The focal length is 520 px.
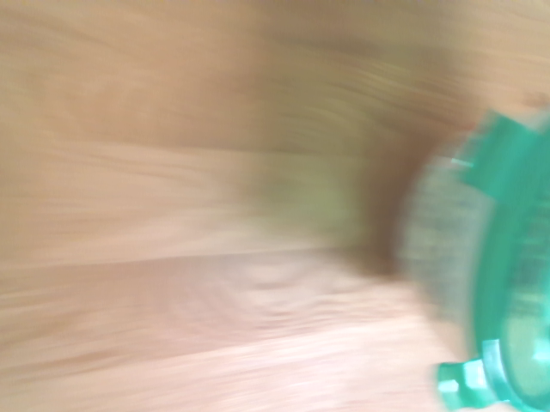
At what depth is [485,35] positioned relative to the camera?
1.130 ft

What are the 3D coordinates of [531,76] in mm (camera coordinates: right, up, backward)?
(183, 90, -378)

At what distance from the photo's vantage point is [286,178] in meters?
0.281

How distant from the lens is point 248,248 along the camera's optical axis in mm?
277

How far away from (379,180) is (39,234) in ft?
0.630

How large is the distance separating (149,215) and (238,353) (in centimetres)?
9.7

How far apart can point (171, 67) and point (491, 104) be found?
234 mm

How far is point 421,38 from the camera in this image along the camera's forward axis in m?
0.313

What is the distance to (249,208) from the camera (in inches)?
10.71

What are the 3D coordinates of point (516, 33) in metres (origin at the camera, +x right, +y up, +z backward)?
(0.164, 0.115, -0.359)

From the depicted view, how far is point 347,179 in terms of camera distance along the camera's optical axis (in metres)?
0.305

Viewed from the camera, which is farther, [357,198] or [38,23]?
[357,198]

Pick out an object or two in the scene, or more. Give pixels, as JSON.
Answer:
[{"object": "bowl wall", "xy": [429, 249]}]

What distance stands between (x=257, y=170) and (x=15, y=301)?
12.5cm

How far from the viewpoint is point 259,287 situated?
0.286 metres

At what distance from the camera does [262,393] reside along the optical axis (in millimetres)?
302
